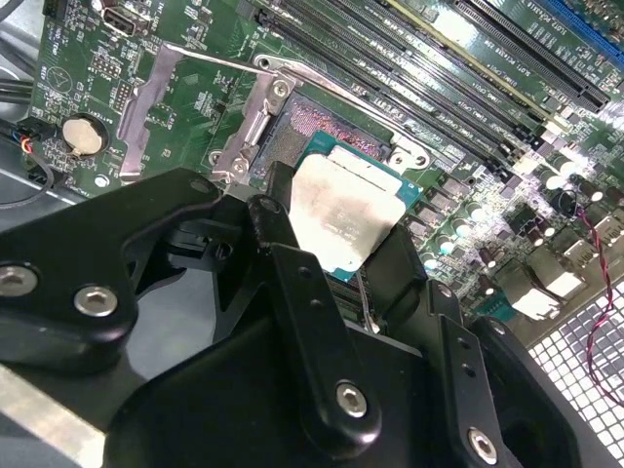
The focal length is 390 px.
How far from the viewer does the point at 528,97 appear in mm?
187

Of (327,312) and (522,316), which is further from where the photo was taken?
(522,316)

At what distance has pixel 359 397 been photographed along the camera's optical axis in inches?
2.51

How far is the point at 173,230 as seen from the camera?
9.9cm

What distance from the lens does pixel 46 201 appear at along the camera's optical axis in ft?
0.698

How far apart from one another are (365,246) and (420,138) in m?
0.080

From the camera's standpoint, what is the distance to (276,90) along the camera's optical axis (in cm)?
18.4

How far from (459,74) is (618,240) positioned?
0.428ft

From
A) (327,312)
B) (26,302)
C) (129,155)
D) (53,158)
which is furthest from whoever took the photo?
(53,158)

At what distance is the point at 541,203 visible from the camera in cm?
21.9

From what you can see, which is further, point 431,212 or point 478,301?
point 478,301

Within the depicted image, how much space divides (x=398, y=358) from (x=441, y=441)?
22mm

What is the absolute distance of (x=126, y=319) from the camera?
0.201ft

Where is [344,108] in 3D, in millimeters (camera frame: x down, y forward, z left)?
(-61, 193, -17)

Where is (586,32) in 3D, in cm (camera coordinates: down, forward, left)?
(-8.8, 17.0, -12.3)

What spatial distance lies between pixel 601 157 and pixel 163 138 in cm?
23.4

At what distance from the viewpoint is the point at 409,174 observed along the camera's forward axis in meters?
0.213

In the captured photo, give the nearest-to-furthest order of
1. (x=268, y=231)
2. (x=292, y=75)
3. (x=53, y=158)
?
1. (x=268, y=231)
2. (x=292, y=75)
3. (x=53, y=158)

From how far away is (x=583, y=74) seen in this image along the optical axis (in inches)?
7.14

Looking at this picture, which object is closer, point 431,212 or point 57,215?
point 57,215

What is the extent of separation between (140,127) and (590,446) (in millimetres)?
166

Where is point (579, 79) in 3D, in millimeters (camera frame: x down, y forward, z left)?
(-69, 175, -123)
